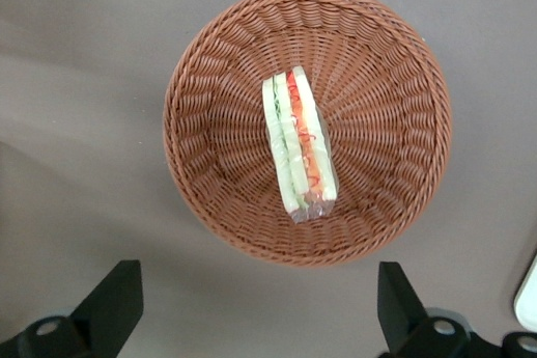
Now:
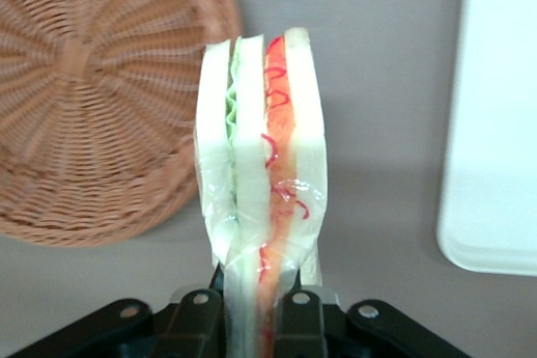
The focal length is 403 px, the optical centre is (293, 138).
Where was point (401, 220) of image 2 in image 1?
[492, 287]
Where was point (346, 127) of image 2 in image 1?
[476, 217]
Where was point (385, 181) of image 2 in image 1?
[490, 259]
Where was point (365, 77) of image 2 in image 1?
[500, 188]
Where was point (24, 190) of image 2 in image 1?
[241, 212]
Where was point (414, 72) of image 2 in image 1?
[534, 193]
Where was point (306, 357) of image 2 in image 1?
on the gripper
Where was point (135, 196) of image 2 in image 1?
[325, 236]
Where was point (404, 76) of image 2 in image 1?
[527, 194]
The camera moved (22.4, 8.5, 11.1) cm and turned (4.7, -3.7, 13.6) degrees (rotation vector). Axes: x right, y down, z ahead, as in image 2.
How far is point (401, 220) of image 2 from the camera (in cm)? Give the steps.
Same point in image 1: (492, 287)
Lens distortion: small
Without the rotation = (492, 287) rotated by (-4.7, 3.7, -13.6) degrees = (568, 274)
Disparity in x = 568 - 401 = 167 px
Pixels from centre = 568 - 293 = 275 px
Depth = (focal length · move right - pixels from centre · move ahead) / disparity = (403 · 22.4 - 275 · 11.1) / 167 = (9027.2 - 3052.5) / 167 = 5974.7 / 167 = 35.8 cm
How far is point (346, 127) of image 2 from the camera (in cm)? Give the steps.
Same point in image 1: (476, 217)
Lens distortion: small
Without the rotation = (476, 217) rotated by (-4.7, 3.7, -13.6) degrees = (530, 204)
Disparity in x = 530 - 346 = 184 px
Pixels from centre = 530 - 293 = 237 px
Depth = (focal length · move right - pixels from centre · move ahead) / disparity = (403 · 22.4 - 237 · 11.1) / 184 = (9027.2 - 2630.7) / 184 = 6396.5 / 184 = 34.8 cm
